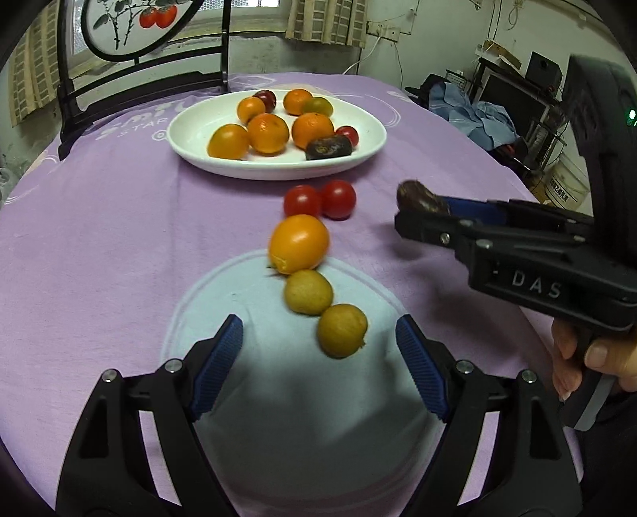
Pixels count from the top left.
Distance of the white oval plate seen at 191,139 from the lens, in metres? 0.23
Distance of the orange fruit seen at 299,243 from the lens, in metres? 0.14
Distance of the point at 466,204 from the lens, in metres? 0.14
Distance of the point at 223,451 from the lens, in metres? 0.08
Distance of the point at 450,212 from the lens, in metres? 0.15
